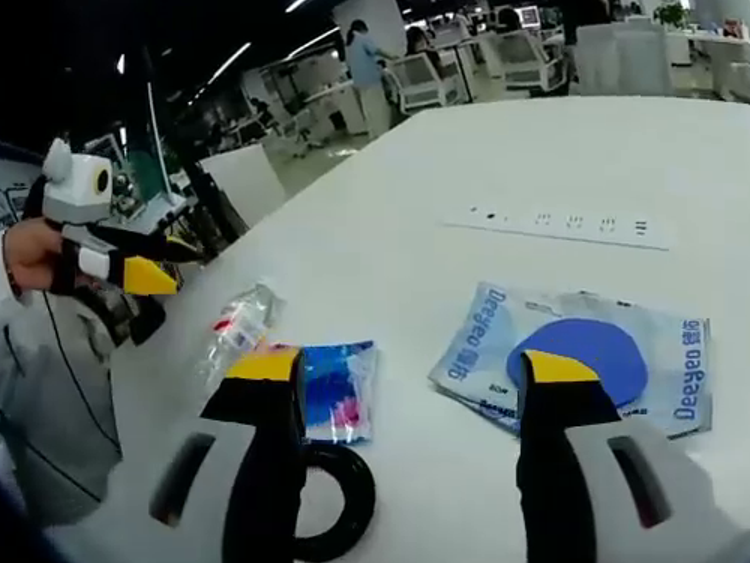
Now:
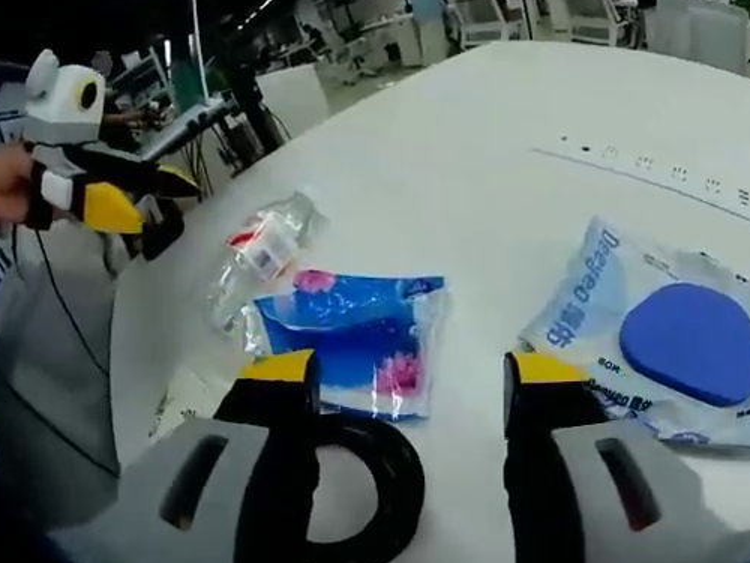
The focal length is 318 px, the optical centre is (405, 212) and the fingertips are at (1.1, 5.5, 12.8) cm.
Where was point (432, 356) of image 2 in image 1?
[369, 396]
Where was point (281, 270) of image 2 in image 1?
[255, 347]
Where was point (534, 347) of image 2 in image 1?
[440, 383]
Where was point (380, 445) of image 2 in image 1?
[341, 462]
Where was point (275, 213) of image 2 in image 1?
[245, 303]
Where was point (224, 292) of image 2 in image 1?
[213, 366]
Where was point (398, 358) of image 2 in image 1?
[346, 400]
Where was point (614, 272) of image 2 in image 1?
[502, 320]
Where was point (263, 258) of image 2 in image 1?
[239, 339]
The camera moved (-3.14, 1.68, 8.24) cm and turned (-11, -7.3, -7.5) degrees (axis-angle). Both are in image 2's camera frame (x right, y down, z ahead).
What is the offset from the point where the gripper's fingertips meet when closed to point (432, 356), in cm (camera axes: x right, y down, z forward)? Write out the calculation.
Same point in image 1: (369, 396)
Lens distortion: too large to triangulate
Estimated depth ≈ 18.6 cm
Right of the camera ≈ 1.7 cm
Down from the camera ≈ 9.1 cm
Offset = (right, down, depth) - fingertips = (1.7, 9.1, 18.6) - (1.1, 5.5, 12.8) = (0.6, 3.6, 5.8) cm
Would the fingertips close on that exact spot? no
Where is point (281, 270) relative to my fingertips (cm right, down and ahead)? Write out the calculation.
Same point in image 1: (255, 347)
Lens distortion: too large to triangulate
Estimated depth ≈ 29.3 cm
Right of the camera ≈ -12.2 cm
Down from the camera ≈ 5.7 cm
Offset = (right, down, depth) - fingertips = (-12.2, 5.7, 29.3) - (1.1, 5.5, 12.8) = (-13.3, 0.2, 16.5) cm
Would the fingertips close on that exact spot? no
